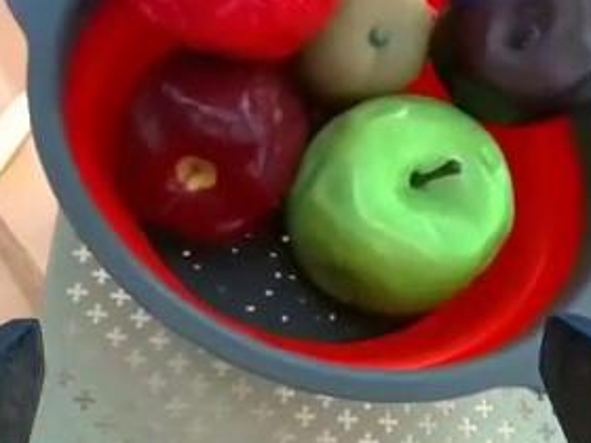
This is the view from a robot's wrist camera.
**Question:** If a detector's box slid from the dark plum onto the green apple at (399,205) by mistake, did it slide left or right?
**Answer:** Left.

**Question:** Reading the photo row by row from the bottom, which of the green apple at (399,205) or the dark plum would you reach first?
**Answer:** The green apple.

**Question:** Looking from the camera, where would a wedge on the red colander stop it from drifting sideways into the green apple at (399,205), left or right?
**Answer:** Left.

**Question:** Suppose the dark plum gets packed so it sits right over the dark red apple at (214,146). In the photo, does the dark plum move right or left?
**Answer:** Left.

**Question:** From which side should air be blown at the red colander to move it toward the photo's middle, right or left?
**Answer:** Right.

